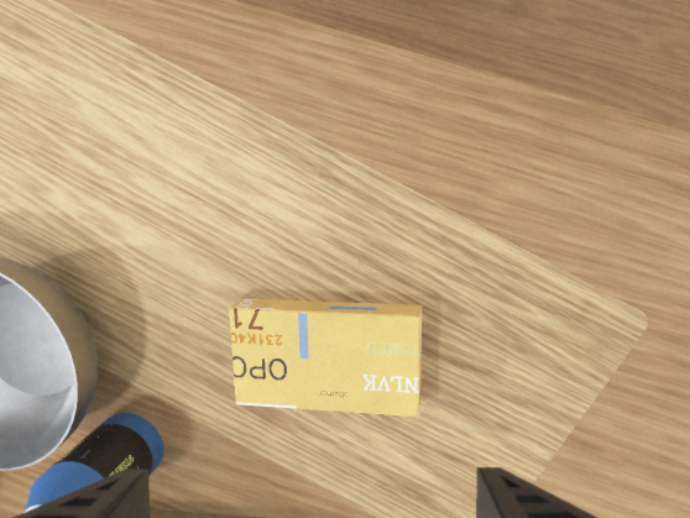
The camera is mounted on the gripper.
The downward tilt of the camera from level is 73°.
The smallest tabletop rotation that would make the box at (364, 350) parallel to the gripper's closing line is 1°.
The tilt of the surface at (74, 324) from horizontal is 80°.
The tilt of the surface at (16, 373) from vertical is 90°.
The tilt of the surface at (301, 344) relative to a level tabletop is 0°.
